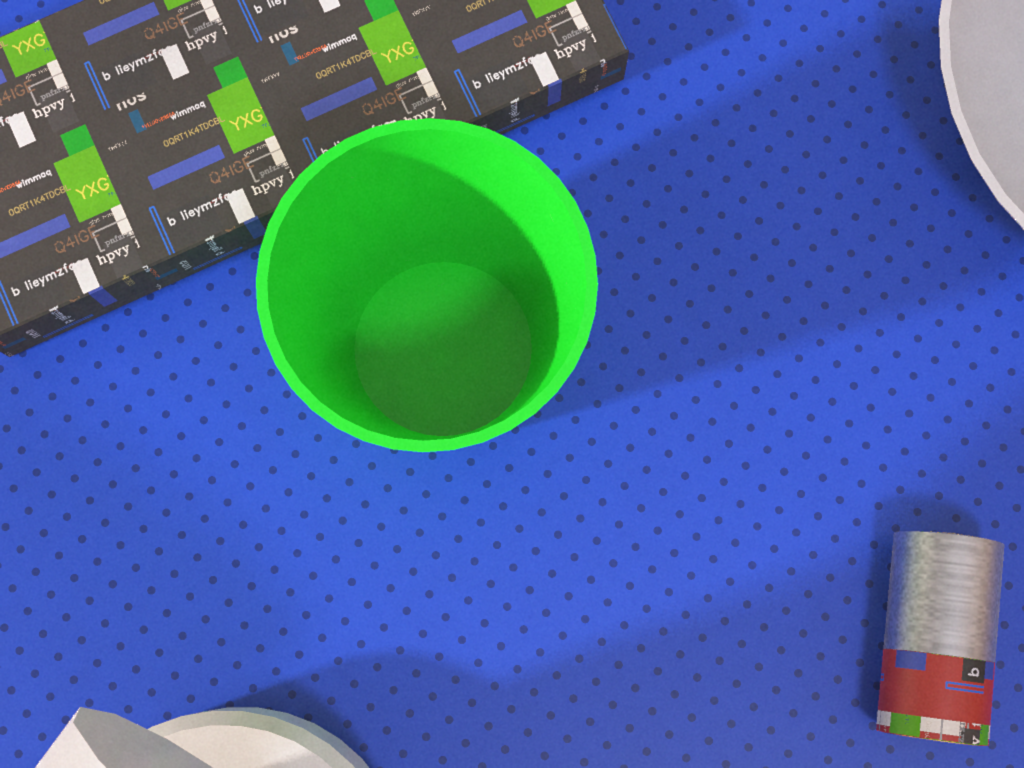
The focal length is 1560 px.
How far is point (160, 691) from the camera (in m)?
0.491
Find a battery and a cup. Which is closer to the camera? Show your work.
Battery: pixel (941, 637), depth ≈ 46.1 cm
Cup: pixel (426, 285), depth ≈ 50.9 cm
Compare the depths: 46.1 < 50.9
Closer: battery
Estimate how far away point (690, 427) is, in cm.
50.5
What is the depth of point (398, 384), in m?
0.503
